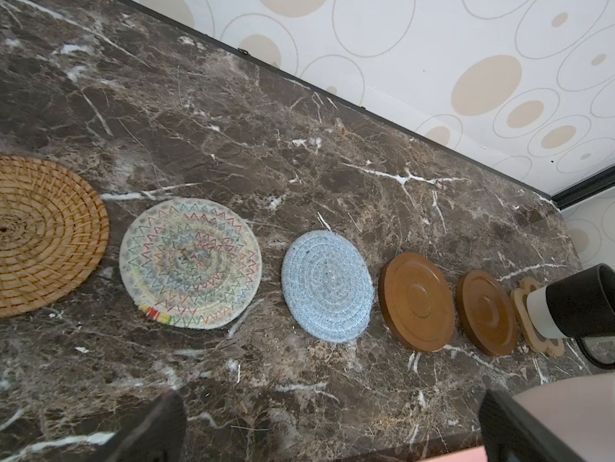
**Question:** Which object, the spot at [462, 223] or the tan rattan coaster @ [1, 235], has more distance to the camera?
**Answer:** spot at [462, 223]

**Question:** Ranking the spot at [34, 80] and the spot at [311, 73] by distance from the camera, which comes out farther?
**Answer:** spot at [311, 73]

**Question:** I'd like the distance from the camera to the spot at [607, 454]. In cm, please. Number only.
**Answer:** 18.0

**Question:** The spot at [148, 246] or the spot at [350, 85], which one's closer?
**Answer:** spot at [148, 246]

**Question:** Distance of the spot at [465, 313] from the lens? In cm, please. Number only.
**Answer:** 36.4

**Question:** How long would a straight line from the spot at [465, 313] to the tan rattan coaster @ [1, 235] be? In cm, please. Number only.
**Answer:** 43.5

